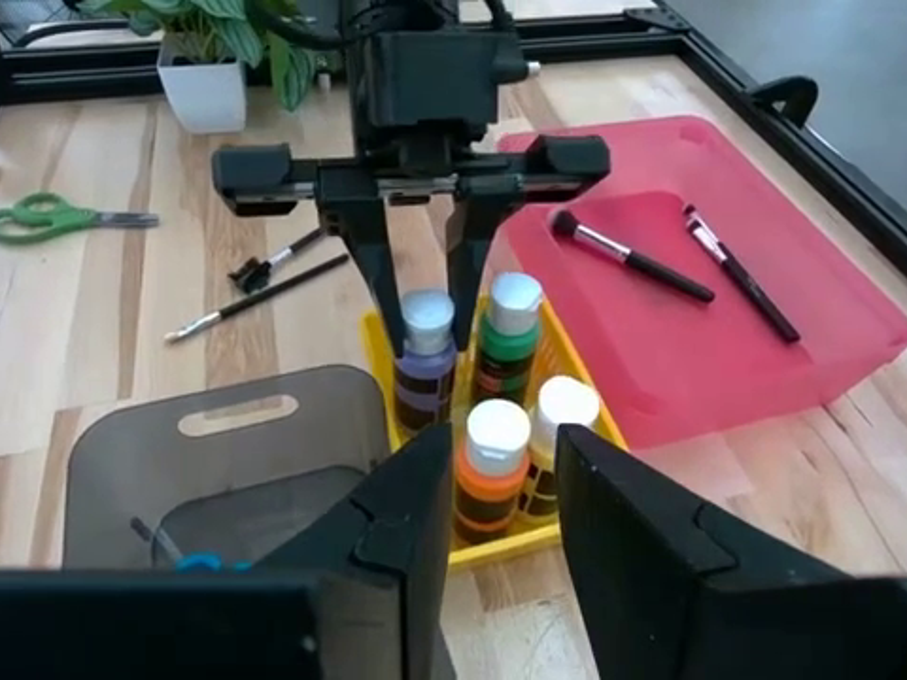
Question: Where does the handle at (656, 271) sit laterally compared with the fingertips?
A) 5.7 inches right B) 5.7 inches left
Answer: A)

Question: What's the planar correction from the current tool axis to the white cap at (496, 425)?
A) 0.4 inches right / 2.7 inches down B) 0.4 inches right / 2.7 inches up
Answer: A)

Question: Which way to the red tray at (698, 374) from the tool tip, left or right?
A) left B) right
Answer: B)

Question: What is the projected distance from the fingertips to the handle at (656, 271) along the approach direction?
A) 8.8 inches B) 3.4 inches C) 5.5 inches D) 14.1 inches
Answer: D)

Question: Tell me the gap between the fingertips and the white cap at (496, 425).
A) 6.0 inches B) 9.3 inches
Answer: A)

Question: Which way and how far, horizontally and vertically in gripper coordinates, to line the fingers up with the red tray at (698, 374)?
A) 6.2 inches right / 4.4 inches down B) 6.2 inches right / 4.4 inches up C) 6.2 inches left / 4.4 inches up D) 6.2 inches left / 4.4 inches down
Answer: A)

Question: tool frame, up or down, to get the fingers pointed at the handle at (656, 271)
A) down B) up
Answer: A)

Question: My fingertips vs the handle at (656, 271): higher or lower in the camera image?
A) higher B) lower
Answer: B)

